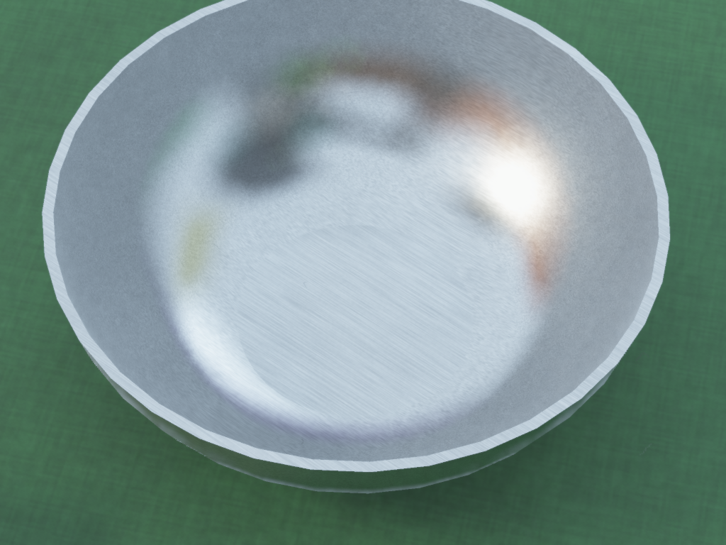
What depth does the camera see the bowl at pixel 356,235 at? A rough figure will do. Tell me briefly. 67 centimetres, roughly.
Find the depth of the surface at 495,304. A rough figure will do. Tell me briefly. The surface at 495,304 sits about 65 centimetres away.
camera to the surface at 349,39 distance pls
A rough figure will do. Tell me briefly. Maybe 67 centimetres.
In this picture, how far from the camera is the surface at 554,159? A rough figure will do. Tell me briefly. Approximately 66 centimetres.
